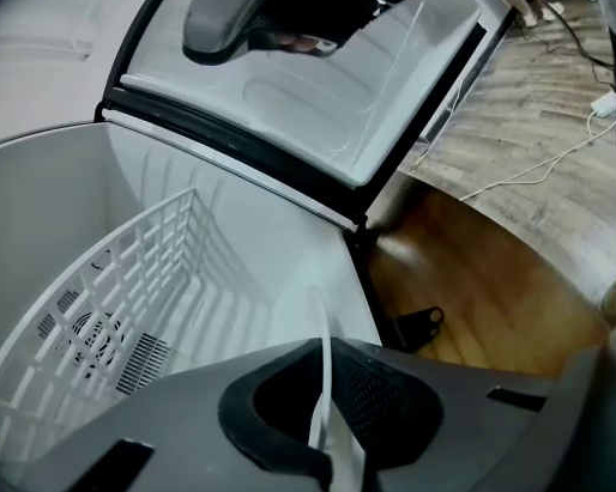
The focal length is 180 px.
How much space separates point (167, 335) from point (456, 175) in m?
1.593

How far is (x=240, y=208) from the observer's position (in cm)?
25.8

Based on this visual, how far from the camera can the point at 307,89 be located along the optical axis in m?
0.189

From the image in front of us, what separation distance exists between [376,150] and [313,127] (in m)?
0.088

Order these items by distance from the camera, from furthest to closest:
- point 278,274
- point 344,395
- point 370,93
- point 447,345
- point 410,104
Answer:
point 278,274 → point 370,93 → point 410,104 → point 447,345 → point 344,395

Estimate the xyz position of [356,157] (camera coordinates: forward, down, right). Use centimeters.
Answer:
(22.9, -12.2, 6.5)

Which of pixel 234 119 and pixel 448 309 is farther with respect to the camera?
pixel 234 119

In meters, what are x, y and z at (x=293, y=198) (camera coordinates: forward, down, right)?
(0.258, -0.069, -0.022)

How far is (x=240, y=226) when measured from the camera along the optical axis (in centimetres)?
27.2

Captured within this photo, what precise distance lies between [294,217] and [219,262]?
0.515ft

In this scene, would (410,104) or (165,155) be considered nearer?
(410,104)

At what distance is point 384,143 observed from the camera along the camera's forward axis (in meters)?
0.180

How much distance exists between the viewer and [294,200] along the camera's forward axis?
261 mm

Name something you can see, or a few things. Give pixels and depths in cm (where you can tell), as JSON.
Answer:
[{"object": "fridge door", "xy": [297, 104], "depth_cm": 19.9}, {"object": "open white fridge", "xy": [243, 217], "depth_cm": 26.4}, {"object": "white wire shelf", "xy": [119, 296]}, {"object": "wooden floor", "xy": [502, 296]}]

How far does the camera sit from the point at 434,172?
1.201 metres

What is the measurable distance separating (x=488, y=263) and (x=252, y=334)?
0.341m

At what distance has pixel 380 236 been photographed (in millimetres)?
257

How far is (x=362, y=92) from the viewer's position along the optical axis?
0.621 ft
